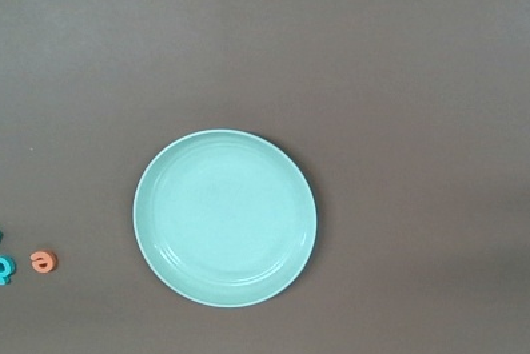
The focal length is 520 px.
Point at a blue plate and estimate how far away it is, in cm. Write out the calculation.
Pixel: (222, 207)
Opposite edges: (134, 218), (315, 218)
Span in the image = 315 - 134 = 181 px
True span: about 19.8 cm
Depth = focal length * true span / span in the image = 520 * 19.8 / 181 = 56.9 cm
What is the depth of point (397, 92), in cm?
54.4
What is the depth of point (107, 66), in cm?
54.7
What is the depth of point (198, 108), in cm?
55.4
